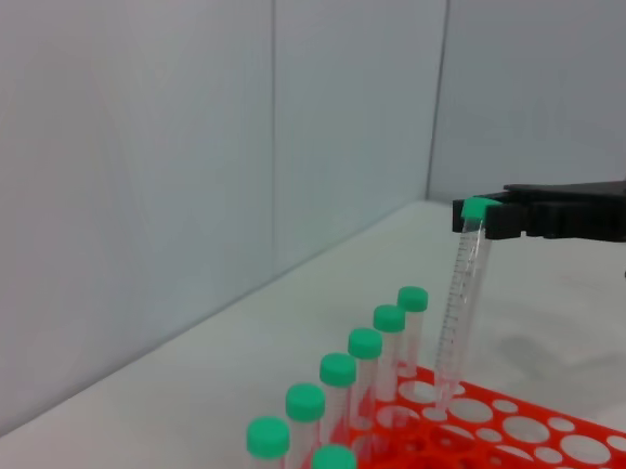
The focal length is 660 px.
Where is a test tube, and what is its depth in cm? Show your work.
Location: (268, 432)
Opposite edges: (249, 468), (284, 468)
Size in pixels = 284 - 249 = 35 px
Physical size ~ 1.7 cm
Depth = focal length * physical size / size in pixels = 660 * 1.7 / 35 = 32.1 cm
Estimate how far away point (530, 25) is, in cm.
84.7
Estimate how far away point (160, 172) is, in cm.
54.9
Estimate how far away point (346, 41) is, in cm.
71.9
